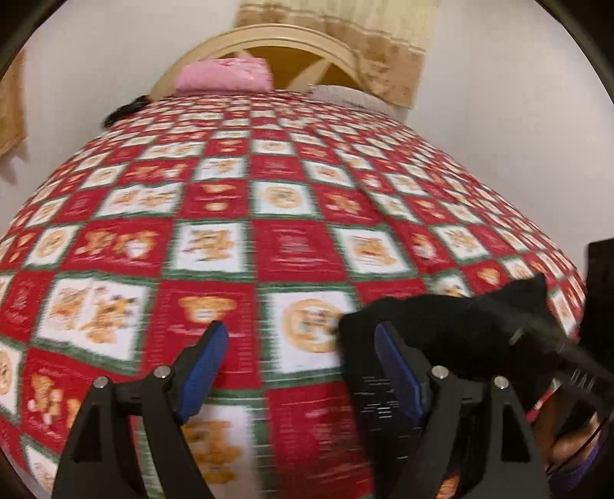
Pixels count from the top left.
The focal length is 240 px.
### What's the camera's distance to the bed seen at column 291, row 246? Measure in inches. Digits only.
10.0

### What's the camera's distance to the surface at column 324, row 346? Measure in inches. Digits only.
7.1

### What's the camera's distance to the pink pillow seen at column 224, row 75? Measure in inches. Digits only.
37.0

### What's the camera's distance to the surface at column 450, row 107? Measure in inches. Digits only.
57.0

